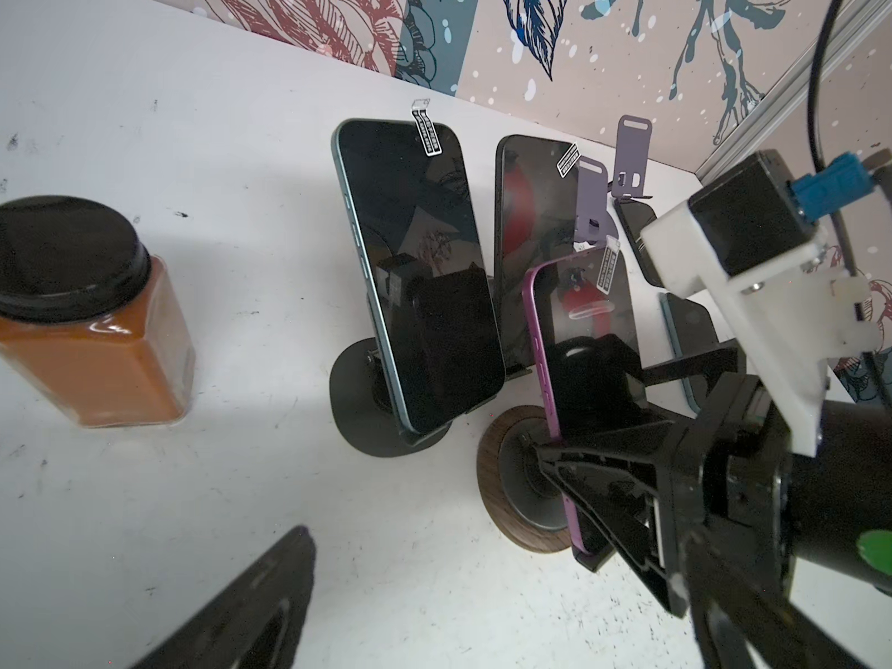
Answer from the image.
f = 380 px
> Trimming one side off the image so that the purple phone seen at (591, 324) is cut out, which side goes, the right or left?
right
> If the gripper moves left in the camera's view, relative to the purple phone seen at (591, 324) is it heading away from it or toward it?
away from it
